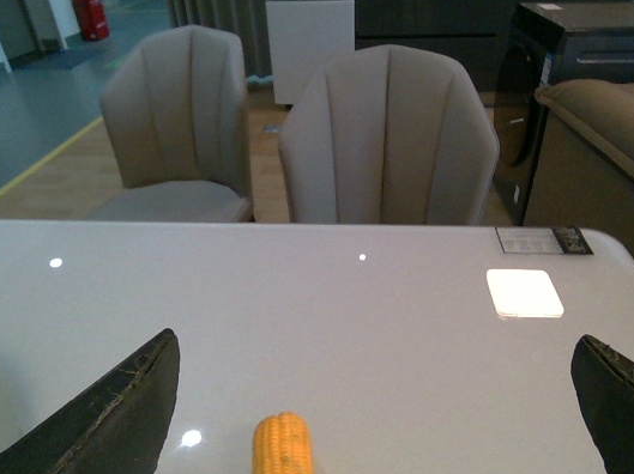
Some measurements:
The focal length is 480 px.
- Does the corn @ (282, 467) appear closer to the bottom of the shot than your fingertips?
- Yes.
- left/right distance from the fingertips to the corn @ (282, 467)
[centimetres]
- Left 5.2 cm.
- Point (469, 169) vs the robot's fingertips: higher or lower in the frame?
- Higher.
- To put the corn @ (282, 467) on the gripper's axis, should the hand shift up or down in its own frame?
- Down.
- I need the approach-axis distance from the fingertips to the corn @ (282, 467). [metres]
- About 0.166 m.
